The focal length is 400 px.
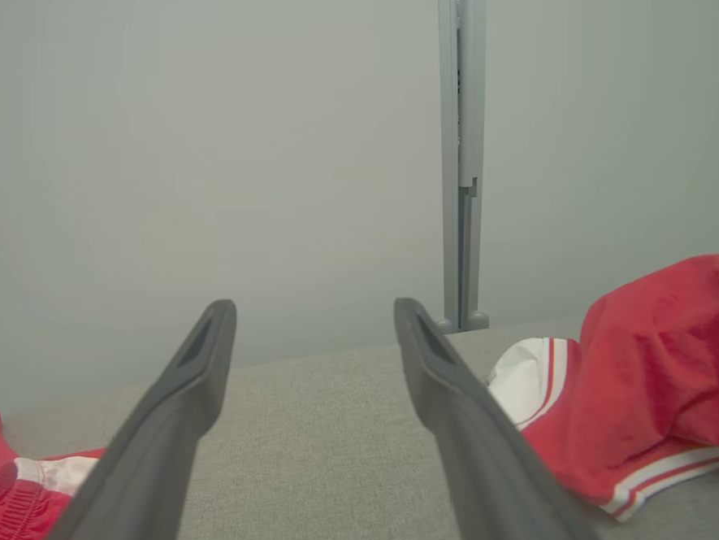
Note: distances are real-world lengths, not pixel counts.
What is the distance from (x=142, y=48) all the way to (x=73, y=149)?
0.562 feet

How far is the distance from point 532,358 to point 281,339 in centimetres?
45.8

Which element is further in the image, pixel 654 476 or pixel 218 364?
pixel 654 476

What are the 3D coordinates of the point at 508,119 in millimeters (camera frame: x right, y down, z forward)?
(242, -243, 666)

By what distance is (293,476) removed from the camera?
0.925 ft

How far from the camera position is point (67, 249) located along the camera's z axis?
22.19 inches

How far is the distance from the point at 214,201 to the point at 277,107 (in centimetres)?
16.9

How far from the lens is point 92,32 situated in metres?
0.480

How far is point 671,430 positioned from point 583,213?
1.890 feet

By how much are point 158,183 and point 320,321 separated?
34.7 centimetres

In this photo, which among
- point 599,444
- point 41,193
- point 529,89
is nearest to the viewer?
point 599,444

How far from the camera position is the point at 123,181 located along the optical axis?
0.553 meters

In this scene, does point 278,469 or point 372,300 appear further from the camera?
point 372,300

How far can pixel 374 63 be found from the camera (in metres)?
0.587

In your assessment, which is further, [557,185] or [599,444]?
[557,185]

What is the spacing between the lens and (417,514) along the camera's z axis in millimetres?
250

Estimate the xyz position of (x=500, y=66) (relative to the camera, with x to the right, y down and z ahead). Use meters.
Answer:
(0.219, -0.317, 0.633)

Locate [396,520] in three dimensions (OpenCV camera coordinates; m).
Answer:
(0.022, 0.149, 0.246)

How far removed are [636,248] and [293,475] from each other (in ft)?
2.587

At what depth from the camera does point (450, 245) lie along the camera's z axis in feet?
2.362

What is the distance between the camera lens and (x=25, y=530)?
22.0cm

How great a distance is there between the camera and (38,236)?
54.7cm

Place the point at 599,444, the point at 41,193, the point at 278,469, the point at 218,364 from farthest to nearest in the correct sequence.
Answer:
the point at 41,193 > the point at 278,469 > the point at 599,444 > the point at 218,364
